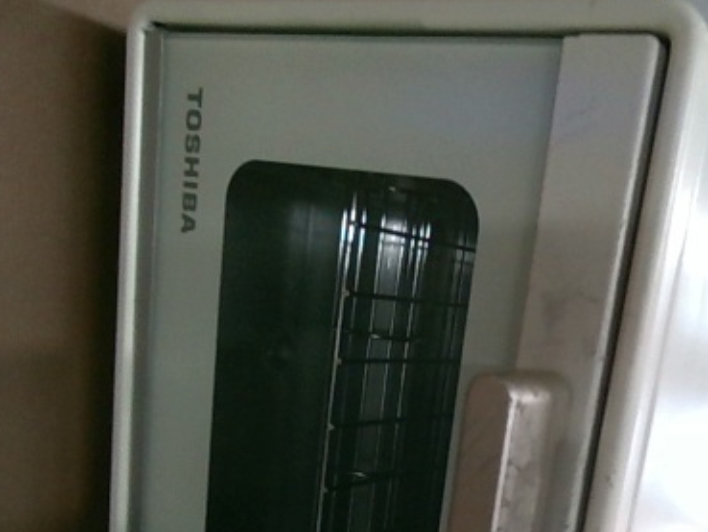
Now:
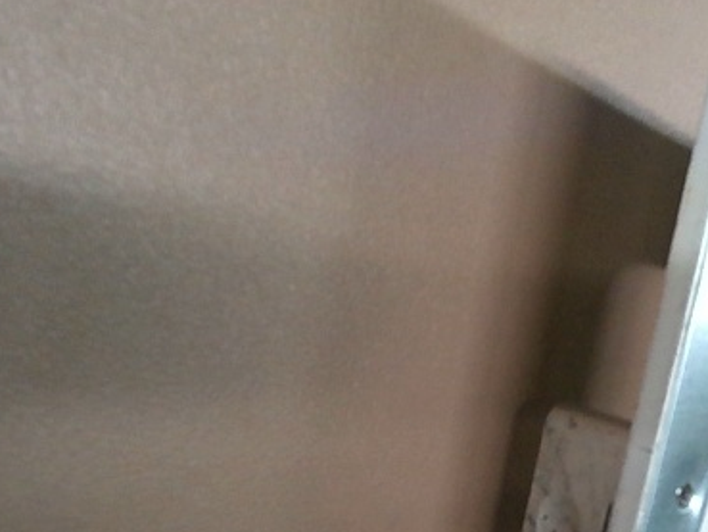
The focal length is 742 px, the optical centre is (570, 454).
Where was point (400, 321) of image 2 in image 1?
out of view
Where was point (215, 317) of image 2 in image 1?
out of view
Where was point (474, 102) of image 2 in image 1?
out of view
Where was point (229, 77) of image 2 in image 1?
out of view
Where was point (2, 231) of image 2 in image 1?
out of view
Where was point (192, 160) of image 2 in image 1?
out of view
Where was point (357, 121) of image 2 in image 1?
out of view
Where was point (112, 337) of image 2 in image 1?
out of view
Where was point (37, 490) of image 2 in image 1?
out of view
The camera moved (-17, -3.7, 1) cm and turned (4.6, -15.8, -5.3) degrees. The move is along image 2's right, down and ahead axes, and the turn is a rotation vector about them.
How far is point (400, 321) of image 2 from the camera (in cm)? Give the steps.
Same point in image 1: out of view, so can't triangulate
Estimated depth: about 14.0 cm
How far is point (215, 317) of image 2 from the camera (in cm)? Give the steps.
Same point in image 1: out of view, so can't triangulate
Estimated depth: about 11.5 cm
